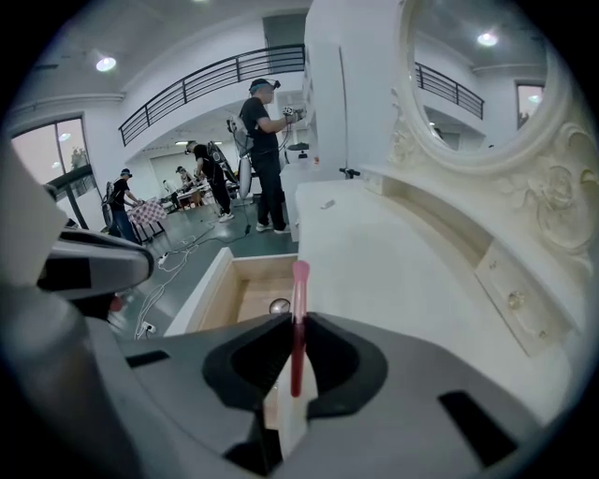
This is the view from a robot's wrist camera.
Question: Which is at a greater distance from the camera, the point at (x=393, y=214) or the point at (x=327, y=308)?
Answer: The farther one is the point at (x=393, y=214).

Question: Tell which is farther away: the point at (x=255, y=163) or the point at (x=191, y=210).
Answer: That would be the point at (x=191, y=210).

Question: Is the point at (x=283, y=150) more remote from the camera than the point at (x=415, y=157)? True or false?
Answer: true

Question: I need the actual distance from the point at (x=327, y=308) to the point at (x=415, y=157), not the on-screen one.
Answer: My estimate is 21.2 inches.

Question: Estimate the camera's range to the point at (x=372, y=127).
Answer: Maybe 23.7 inches.

